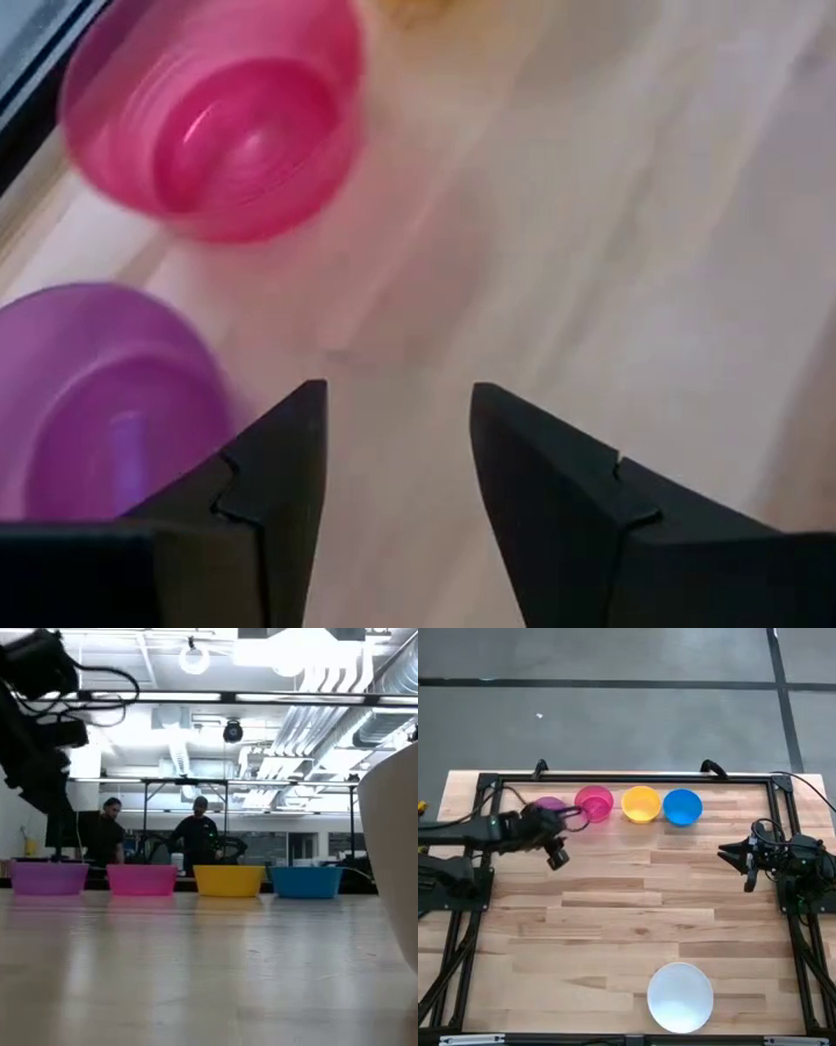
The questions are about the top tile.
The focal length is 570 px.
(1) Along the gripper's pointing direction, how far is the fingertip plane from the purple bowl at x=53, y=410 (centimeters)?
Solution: 10.8
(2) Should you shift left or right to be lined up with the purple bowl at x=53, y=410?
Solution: left
